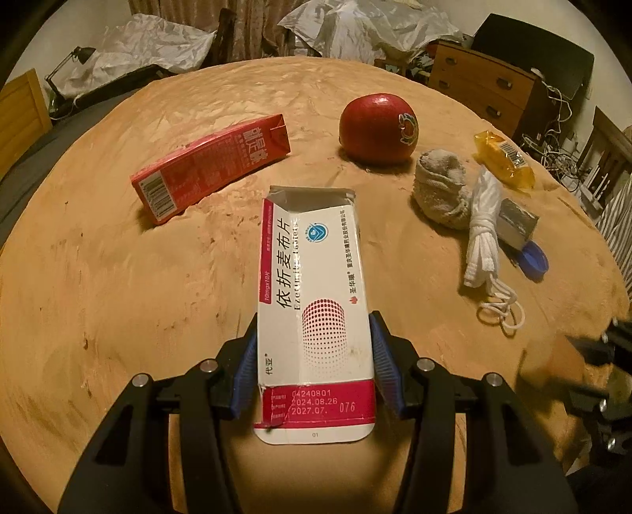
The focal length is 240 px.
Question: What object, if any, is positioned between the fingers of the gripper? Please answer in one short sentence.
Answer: A white and red box with printed Chinese text is between the gripper's fingers.

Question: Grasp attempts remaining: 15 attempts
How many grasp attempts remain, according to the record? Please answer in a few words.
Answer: 15 attempts

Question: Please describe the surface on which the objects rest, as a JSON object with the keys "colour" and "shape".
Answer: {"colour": "tan", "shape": "round"}

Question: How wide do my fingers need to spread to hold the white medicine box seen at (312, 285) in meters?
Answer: roughly 0.051 m

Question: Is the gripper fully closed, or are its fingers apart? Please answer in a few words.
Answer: Its fingers are apart.

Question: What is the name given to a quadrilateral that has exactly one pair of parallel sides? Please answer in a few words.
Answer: A trapezoid (or trapezium)

